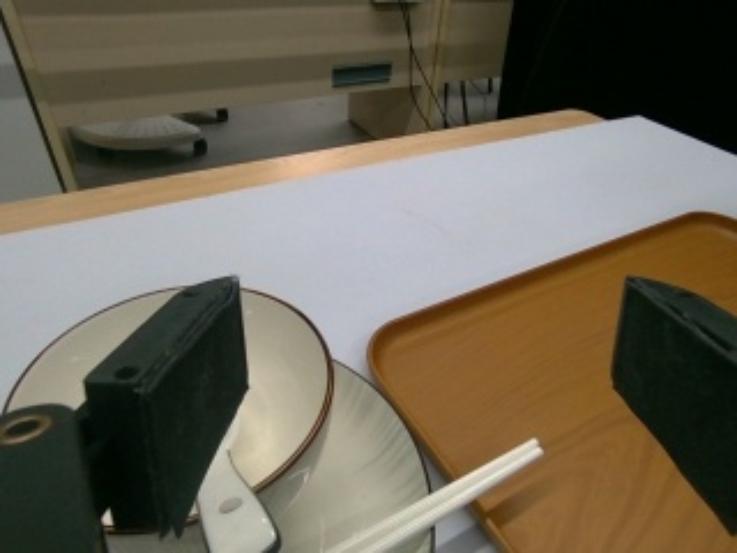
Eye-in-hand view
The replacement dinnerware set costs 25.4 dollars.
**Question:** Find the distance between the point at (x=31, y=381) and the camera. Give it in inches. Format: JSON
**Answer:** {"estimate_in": 7.2}

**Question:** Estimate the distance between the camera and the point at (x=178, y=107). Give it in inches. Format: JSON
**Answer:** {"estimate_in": 52.1}

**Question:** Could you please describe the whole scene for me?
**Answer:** A gripper with two black jaws is held over a table with a white covering. A cream bowl with a brown rim, a plate, a white-handled utensil and a pair of white chopsticks are on the left and in the middle, and a brown tray is on the right. Behind the table there is beige furniture, some dark cables and a dark area at the upper right.

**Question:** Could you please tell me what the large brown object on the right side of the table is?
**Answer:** A wood-look tray

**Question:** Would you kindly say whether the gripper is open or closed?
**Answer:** The gripper is open, with its two black jaws spread apart.

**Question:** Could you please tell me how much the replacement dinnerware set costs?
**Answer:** The replacement dinnerware set costs 25.4 dollars.

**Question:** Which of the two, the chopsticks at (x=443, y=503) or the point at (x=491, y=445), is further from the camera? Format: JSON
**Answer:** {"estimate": "point at (x=491, y=445)"}

